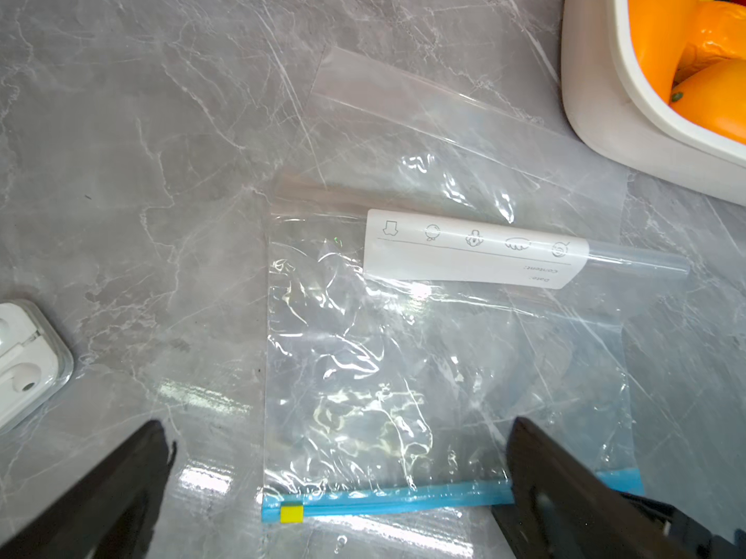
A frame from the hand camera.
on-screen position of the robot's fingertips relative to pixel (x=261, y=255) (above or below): Below.
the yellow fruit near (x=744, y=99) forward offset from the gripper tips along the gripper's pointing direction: 18.8 centimetres.
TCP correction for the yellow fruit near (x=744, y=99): Right by 27.2 centimetres, up by 6.0 centimetres.
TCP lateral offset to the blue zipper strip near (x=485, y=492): Right by 9.8 centimetres.
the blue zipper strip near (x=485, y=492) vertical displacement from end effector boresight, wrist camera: Down by 16.2 centimetres.
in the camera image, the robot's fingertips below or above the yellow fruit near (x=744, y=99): Below.
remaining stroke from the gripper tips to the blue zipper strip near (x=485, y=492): 7.7 centimetres.
